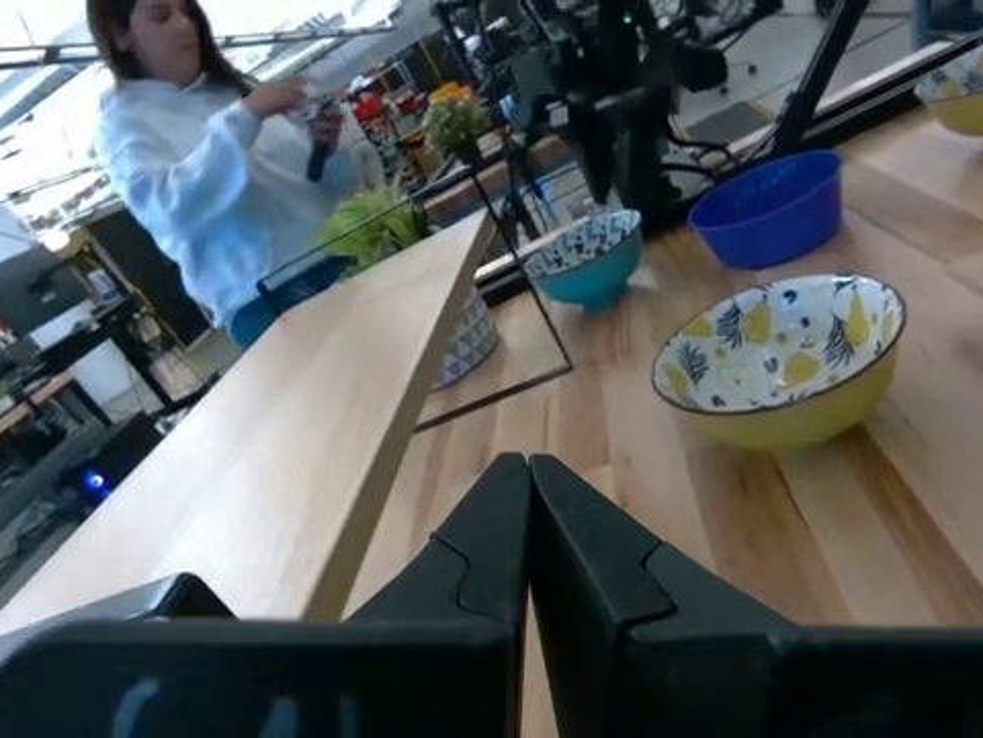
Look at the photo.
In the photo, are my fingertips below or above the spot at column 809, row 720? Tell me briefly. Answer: The fingertips appear above the spot at column 809, row 720 in the photo.
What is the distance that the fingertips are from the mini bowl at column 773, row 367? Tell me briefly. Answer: Close to 307 millimetres.
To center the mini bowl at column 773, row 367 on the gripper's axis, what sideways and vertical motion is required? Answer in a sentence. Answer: It's 156 millimetres right and 68 millimetres down in the gripper's frame.
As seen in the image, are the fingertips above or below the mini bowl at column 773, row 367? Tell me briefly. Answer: The fingertips appear below the mini bowl at column 773, row 367 in the image.
